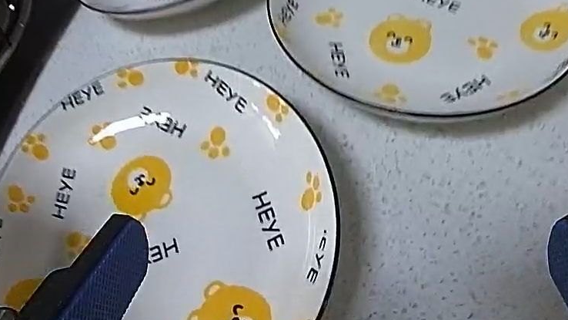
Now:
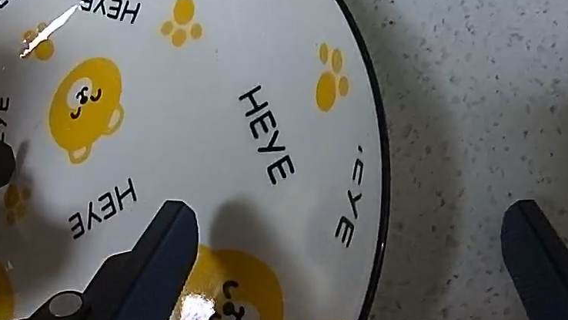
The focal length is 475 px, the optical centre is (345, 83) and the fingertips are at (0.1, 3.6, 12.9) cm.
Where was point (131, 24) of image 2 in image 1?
[179, 138]
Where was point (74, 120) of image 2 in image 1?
[132, 195]
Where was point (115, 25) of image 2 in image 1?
[166, 136]
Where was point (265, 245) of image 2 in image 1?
[262, 284]
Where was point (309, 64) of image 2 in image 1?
[299, 183]
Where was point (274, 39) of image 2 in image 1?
[278, 166]
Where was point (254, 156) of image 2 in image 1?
[259, 232]
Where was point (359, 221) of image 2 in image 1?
[321, 270]
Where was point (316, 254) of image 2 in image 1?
[294, 288]
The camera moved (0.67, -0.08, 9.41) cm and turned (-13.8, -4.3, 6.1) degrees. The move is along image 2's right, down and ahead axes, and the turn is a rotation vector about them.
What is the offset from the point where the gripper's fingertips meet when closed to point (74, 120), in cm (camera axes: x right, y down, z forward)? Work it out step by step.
In image 1: (132, 195)
Lens distortion: too large to triangulate
Depth ≈ 15.3 cm
Right of the camera ≈ -9.9 cm
Down from the camera ≈ 1.3 cm
From the fingertips = (right, down, depth) − fingertips = (-9.9, 1.3, 15.3) − (0.1, 3.6, 12.9) = (-10.0, -2.3, 2.4) cm
If I closed now, would that point be between the fingertips? no
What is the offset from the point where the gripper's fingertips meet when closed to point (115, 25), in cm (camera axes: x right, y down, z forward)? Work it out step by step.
In image 1: (166, 136)
Lens distortion: too large to triangulate
Depth ≈ 16.0 cm
Right of the camera ≈ -8.5 cm
Down from the camera ≈ -2.2 cm
From the fingertips = (right, down, depth) − fingertips = (-8.5, -2.2, 16.0) − (0.1, 3.6, 12.9) = (-8.6, -5.8, 3.1) cm
If I closed now, would that point be between the fingertips? no
